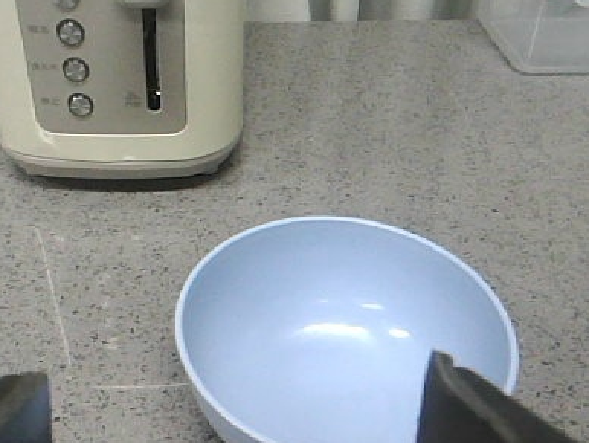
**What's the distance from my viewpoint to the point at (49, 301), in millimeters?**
Depth: 373 mm.

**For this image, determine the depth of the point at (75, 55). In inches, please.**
The point at (75, 55) sits about 15.2 in away.

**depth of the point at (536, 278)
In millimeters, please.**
413 mm or so.

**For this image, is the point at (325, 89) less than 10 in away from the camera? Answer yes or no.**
No.

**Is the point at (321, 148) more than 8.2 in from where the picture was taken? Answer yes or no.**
Yes.

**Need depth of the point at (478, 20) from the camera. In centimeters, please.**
I'd estimate 67.1 cm.

